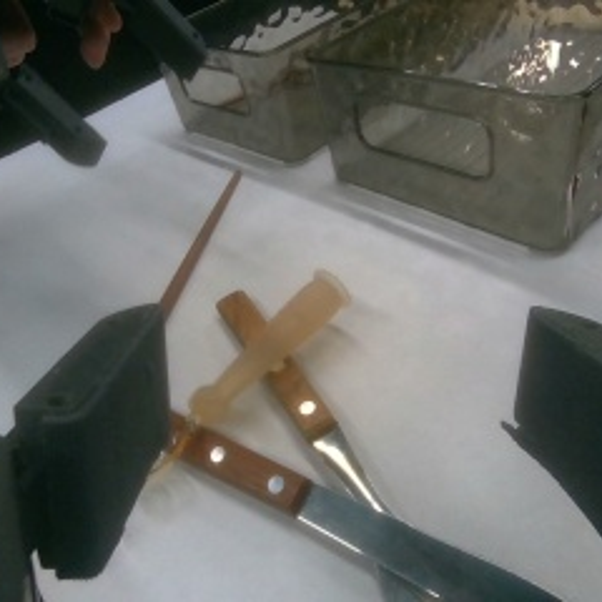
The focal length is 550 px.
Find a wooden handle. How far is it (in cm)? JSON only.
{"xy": [294, 392], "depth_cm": 21.1}
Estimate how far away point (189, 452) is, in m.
0.208
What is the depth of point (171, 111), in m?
0.496
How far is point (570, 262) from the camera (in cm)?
24.4
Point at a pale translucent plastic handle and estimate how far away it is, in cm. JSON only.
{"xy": [317, 302], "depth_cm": 22.8}
